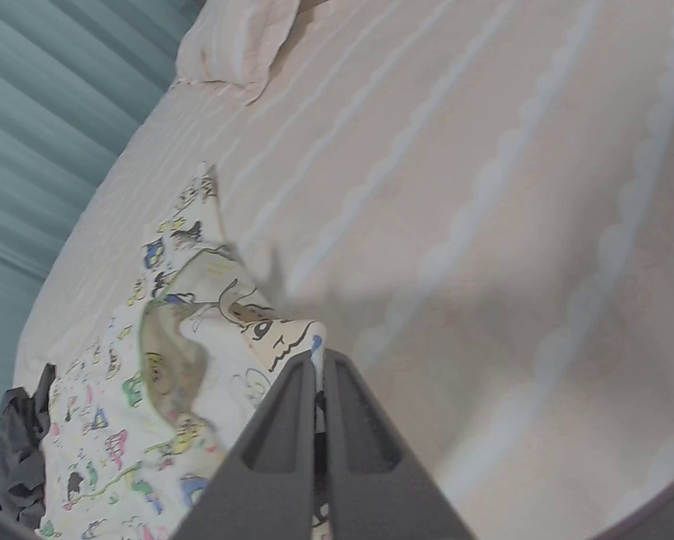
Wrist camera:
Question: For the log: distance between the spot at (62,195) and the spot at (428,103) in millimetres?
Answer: 1705

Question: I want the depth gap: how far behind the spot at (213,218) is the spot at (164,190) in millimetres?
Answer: 141

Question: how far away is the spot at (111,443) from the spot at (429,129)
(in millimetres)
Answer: 459

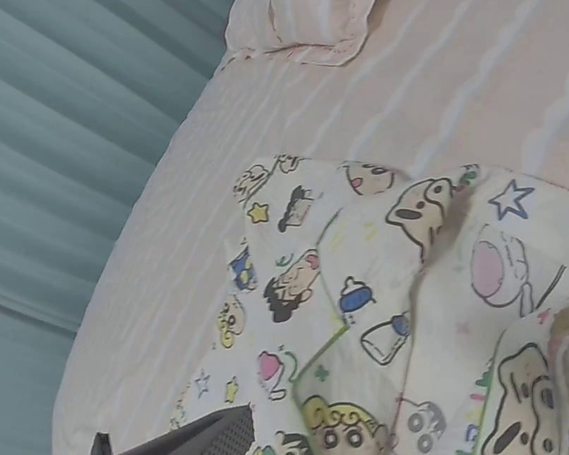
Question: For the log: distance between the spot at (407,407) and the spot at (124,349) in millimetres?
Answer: 641

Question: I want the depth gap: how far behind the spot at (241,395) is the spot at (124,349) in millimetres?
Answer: 384

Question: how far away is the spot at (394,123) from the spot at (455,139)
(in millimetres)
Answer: 71

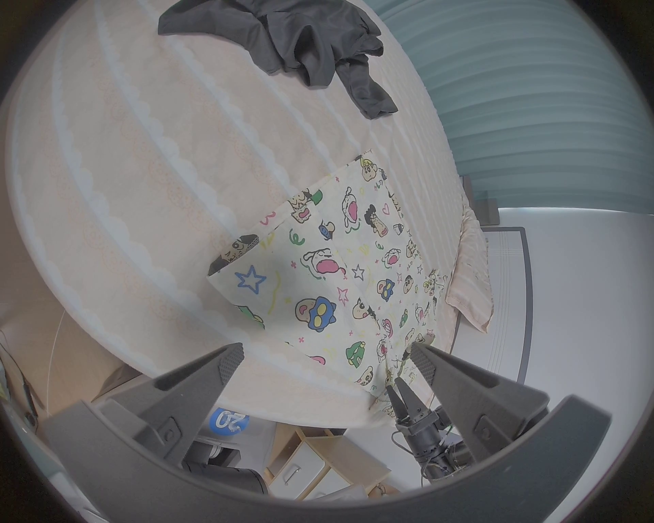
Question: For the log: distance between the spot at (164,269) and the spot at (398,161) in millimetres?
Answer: 443

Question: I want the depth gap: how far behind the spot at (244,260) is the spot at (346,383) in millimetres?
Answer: 127

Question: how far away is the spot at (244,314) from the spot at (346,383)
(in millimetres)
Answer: 217

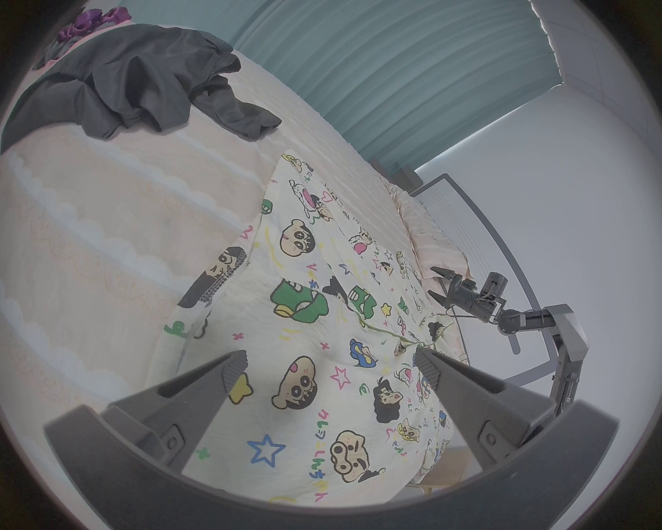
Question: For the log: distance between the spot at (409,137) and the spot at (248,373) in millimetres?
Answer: 1813

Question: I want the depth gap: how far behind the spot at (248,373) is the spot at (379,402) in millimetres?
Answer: 69

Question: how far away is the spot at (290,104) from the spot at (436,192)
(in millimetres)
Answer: 1196

